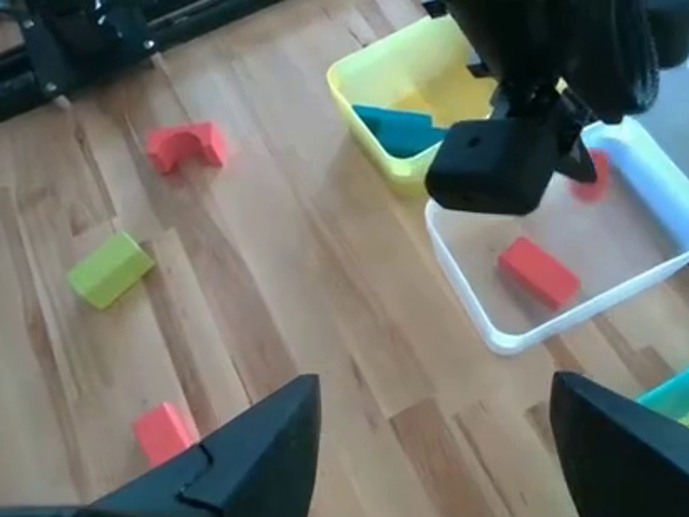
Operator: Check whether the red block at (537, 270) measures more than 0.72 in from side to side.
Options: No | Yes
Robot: Yes
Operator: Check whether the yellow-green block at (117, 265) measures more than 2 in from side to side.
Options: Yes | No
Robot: No
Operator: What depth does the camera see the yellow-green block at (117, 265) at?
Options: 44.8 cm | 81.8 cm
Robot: 44.8 cm
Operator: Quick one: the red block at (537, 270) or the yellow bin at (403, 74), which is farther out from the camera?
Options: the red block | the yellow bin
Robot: the yellow bin
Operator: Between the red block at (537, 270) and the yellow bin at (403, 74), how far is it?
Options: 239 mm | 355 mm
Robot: 239 mm
